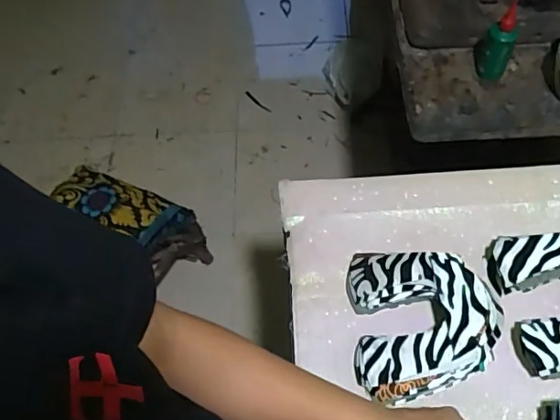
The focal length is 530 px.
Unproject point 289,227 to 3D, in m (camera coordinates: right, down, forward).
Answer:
(0.013, 0.023, 0.671)

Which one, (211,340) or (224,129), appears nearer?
(211,340)

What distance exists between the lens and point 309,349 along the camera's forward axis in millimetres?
587

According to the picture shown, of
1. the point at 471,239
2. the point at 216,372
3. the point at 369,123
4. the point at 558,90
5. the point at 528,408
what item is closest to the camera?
the point at 216,372

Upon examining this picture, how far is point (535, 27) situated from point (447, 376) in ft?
1.927

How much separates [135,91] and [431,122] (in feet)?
4.466

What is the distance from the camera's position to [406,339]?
54.4 centimetres

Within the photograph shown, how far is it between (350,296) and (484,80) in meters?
0.415

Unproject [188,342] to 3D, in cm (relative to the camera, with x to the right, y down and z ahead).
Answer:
(-6.6, 9.6, 37.9)

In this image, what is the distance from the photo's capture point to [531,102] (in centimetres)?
78.1

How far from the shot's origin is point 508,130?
29.44 inches

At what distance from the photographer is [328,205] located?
2.211 feet

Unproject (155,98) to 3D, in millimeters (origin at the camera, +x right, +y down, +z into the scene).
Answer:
(-420, -373, 1856)

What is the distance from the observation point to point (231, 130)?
1.774 meters

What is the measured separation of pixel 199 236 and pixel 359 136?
657mm

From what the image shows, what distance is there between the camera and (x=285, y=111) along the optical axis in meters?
1.802

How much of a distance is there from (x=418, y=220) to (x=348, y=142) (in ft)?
3.551

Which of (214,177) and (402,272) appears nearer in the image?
(402,272)

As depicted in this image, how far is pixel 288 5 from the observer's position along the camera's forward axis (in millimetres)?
2150

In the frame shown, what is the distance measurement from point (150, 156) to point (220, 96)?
332mm

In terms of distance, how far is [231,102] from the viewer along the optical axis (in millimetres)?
1839

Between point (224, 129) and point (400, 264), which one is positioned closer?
point (400, 264)

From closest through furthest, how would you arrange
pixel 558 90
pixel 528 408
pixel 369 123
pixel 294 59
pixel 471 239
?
pixel 528 408, pixel 471 239, pixel 558 90, pixel 369 123, pixel 294 59
